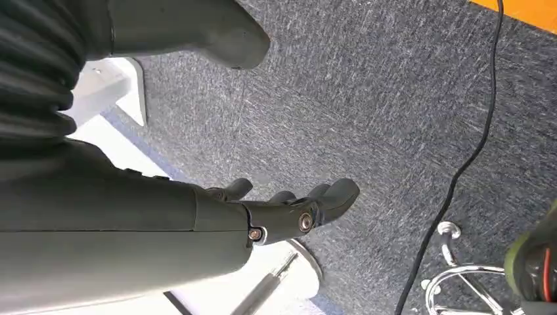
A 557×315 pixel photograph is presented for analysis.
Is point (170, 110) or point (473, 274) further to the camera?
point (170, 110)

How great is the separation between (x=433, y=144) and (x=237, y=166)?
61.6 cm

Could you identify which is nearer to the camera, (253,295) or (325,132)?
(325,132)

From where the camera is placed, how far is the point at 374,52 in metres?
0.54

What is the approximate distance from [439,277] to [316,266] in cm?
44.9

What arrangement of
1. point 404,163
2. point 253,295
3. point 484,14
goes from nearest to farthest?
1. point 484,14
2. point 404,163
3. point 253,295

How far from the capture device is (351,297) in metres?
0.96

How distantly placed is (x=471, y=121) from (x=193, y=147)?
895mm

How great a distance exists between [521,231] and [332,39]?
523 mm

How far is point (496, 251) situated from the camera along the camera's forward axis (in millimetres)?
581

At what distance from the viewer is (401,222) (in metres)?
0.69

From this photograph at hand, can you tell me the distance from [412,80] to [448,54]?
2.76 inches

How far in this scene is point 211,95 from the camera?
0.89 m

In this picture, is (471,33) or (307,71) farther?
(307,71)

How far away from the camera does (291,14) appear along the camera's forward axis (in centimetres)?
60.4

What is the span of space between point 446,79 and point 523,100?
115 mm

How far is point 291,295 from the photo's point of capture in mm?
1128

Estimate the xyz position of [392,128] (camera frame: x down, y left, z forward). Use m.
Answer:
(-0.064, -0.236, 0.591)

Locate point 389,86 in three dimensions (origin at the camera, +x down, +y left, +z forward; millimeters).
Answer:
(-142, -217, 555)

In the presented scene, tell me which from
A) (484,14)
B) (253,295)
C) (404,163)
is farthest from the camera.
(253,295)

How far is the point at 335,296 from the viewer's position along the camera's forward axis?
3.312 ft

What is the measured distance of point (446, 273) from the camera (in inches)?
22.49

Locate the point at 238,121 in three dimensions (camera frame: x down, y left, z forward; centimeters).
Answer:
(-11.6, 12.5, 87.0)
